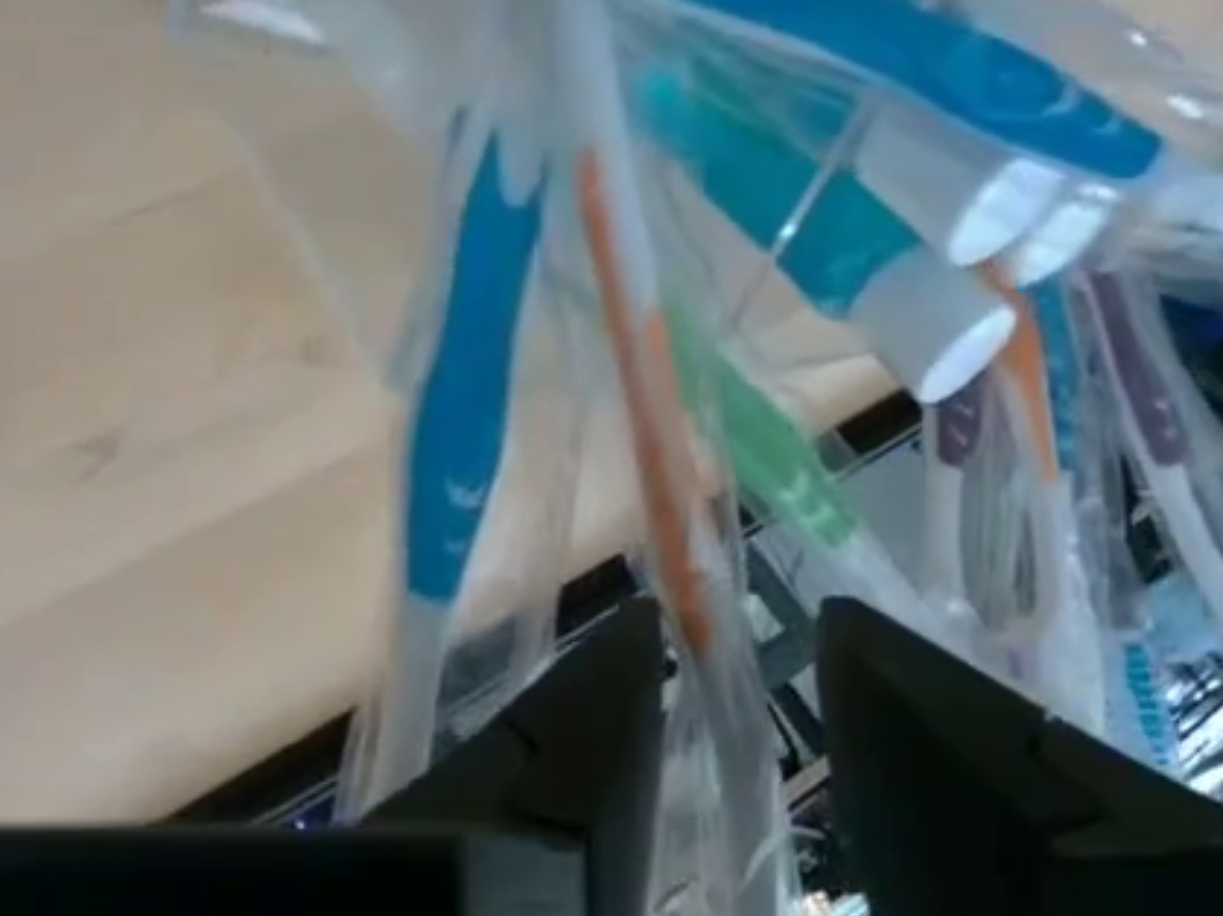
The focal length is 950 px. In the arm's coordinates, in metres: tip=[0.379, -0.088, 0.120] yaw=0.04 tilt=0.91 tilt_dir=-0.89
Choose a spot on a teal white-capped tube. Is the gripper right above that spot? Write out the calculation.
Teal white-capped tube: at (891, 264)
Spot straight below the gripper: (272, 87)
Gap right in the image ≈ 0.058 m
Gap up in the image ≈ -0.003 m
Image right, in the arm's axes = (cos(yaw), sin(yaw)) = (cos(0.04), sin(0.04)) = (0.999, 0.040)
Image up, in the arm's axes = (-sin(yaw), cos(yaw)) = (-0.040, 0.999)
Move = gap right × image right + gap up × image up = 0.058 × (0.999, 0.040) + (-0.003) × (-0.040, 0.999) = (0.058, -0.001) m
Target = tip + move = (0.379, -0.088) + (0.058, -0.001) = (0.437, -0.089) m
Length of the move = √(0.058² + (-0.001)²) = 0.058 m
Lined up (within 0.02 m)? 0.058 ≥ 0.02, so no
